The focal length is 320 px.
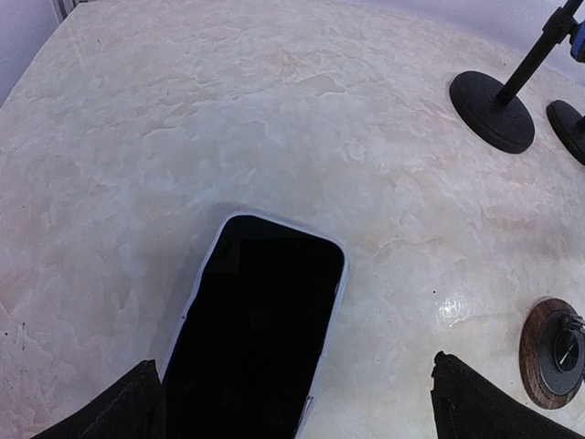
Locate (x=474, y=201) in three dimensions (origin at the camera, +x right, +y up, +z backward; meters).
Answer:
(0.152, 0.015, -0.241)

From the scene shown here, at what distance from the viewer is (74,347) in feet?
0.506

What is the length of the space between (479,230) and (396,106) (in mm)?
134

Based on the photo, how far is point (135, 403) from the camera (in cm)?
7.5

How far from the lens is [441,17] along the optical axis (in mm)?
401

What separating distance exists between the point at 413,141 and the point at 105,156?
25.1 cm

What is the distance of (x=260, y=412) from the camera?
150 millimetres

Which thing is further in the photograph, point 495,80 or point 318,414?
point 495,80

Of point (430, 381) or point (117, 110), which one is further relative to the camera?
point (117, 110)

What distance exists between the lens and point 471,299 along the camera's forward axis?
7.99 inches

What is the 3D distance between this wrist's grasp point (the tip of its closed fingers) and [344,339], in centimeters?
9.4

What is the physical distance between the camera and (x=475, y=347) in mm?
187

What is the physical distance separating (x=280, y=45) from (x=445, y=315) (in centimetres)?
28.6

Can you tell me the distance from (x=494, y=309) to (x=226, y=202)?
208 mm

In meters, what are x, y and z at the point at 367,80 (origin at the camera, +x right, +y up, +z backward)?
(0.072, 0.134, -0.287)

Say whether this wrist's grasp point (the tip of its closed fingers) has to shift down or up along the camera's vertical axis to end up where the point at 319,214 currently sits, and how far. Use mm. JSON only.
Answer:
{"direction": "up", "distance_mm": 54}

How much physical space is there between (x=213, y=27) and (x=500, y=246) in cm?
35.0

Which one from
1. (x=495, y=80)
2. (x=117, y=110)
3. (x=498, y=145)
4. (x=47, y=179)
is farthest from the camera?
(x=495, y=80)

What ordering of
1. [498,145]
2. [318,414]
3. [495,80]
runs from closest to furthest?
1. [318,414]
2. [498,145]
3. [495,80]

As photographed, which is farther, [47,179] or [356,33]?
[356,33]

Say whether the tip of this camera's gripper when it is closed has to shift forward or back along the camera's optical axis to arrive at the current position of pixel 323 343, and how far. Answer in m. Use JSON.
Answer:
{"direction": "forward", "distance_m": 0.076}

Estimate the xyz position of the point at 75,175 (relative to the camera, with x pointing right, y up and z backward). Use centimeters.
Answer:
(-16.4, 3.4, -20.4)

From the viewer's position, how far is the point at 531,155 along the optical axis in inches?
11.24

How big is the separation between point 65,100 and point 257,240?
0.232 m

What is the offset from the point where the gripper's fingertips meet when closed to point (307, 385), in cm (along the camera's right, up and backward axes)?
(0.6, -3.8, -6.4)

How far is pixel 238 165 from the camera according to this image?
0.736 feet

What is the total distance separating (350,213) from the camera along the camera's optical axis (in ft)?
0.719
